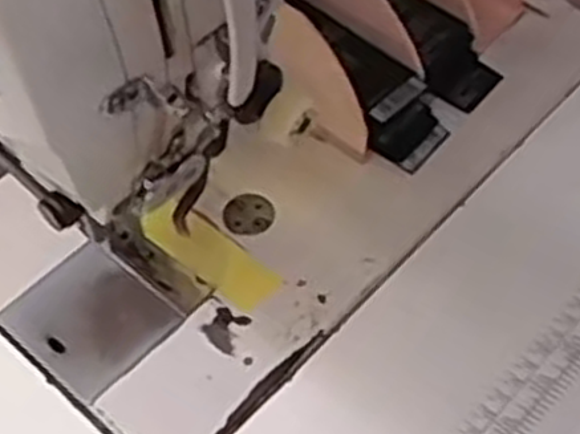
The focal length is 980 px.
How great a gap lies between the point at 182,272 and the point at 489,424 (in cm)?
15.4

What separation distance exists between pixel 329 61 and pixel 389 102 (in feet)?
0.117

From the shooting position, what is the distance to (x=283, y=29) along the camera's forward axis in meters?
0.460

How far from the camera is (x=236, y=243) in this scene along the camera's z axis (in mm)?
467

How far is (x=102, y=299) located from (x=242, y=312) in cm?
6.4

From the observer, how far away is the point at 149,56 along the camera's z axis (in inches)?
12.40

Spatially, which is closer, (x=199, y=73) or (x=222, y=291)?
(x=199, y=73)

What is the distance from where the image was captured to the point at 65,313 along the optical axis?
17.76 inches

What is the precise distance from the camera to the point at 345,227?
18.44 inches

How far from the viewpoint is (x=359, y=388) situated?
41.9 centimetres

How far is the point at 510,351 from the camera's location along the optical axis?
1.399ft

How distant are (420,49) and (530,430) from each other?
199 mm

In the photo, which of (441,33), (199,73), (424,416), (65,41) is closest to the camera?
(65,41)

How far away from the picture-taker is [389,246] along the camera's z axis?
1.507 ft

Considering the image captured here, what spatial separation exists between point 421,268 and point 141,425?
0.141 m

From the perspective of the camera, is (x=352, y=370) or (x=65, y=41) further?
(x=352, y=370)

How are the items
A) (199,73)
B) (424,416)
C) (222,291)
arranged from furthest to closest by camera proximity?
(222,291) > (424,416) > (199,73)

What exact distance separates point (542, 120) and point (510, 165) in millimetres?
41

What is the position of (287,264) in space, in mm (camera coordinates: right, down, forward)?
(-1, 22, 460)

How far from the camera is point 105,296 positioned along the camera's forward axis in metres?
0.456

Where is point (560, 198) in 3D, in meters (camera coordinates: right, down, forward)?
(0.132, -0.009, 0.473)

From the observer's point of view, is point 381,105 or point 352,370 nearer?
point 352,370

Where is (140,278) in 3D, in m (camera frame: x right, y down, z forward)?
(-0.069, 0.028, 0.459)
